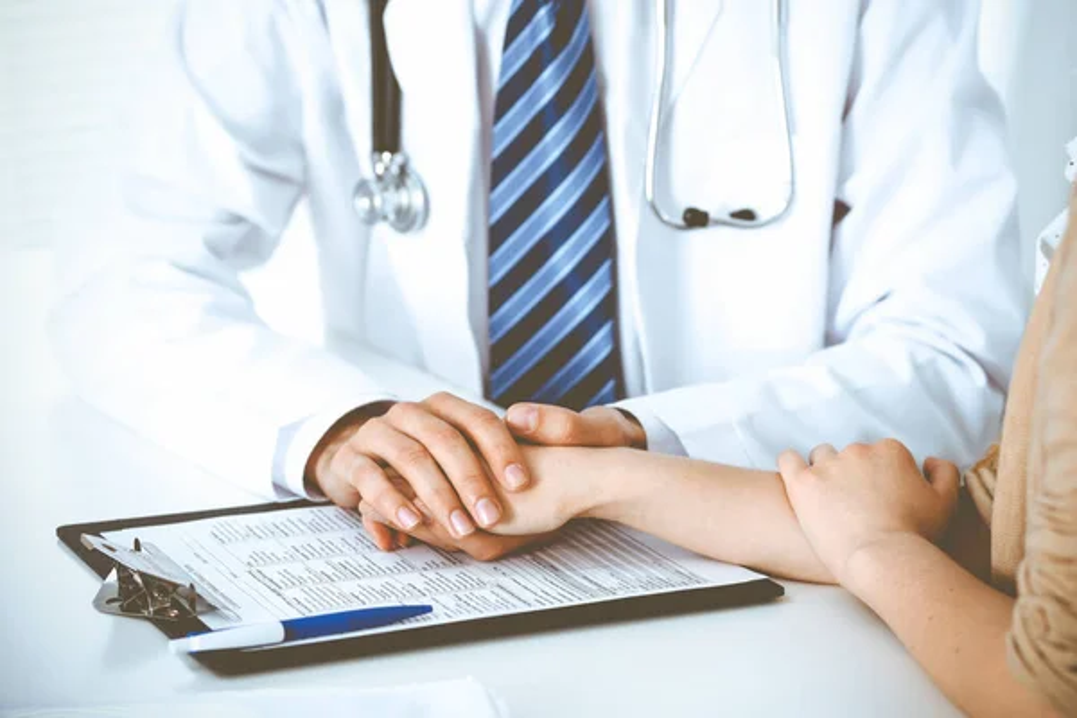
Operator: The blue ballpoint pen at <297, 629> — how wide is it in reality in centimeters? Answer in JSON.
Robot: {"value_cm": 1.0}
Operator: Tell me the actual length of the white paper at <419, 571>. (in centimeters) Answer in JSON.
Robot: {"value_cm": 33.4}
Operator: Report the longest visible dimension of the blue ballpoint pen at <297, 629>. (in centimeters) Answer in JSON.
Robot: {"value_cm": 12.3}
